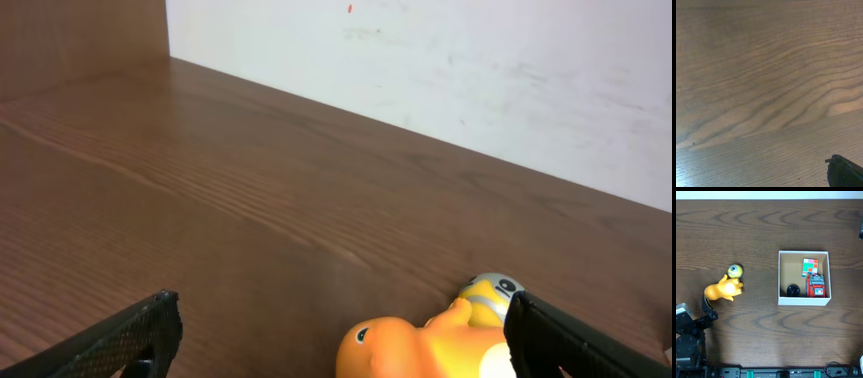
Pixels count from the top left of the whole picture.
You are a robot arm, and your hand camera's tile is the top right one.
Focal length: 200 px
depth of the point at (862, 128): 0.375 meters.
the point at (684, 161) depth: 0.263 meters.
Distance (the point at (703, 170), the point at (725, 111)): 0.091 meters.
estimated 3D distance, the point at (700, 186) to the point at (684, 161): 0.043 meters.
